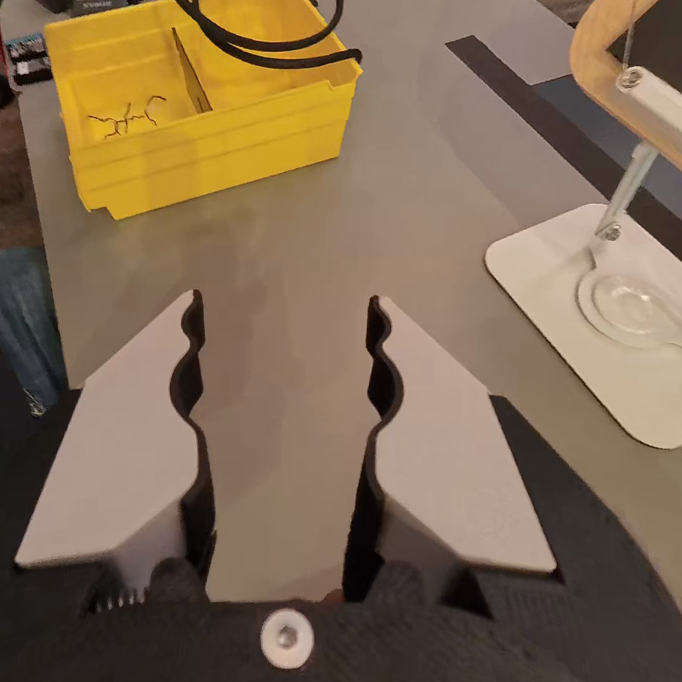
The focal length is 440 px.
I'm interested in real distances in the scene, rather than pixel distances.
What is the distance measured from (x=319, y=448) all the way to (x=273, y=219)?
25.0 centimetres

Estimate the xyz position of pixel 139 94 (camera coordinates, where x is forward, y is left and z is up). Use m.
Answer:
(0.516, 0.258, 0.310)

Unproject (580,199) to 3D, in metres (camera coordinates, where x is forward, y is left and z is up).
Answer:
(0.507, -0.249, 0.152)

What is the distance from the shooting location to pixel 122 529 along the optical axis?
0.200ft

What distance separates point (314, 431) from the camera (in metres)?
0.358

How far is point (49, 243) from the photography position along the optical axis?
0.421 m

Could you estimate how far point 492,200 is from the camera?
498mm

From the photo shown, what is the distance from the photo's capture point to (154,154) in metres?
0.395

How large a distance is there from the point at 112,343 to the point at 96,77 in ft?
1.125

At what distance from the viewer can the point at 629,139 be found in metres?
0.560

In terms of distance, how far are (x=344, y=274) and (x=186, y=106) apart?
319 mm

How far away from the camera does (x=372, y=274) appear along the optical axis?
0.439 meters

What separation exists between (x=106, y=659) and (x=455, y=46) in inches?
29.95

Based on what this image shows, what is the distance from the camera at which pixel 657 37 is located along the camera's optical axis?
0.311 meters

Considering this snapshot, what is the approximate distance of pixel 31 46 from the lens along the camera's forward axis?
1.899 feet

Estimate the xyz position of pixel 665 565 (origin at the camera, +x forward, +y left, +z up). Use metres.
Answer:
(0.340, -0.221, -0.157)
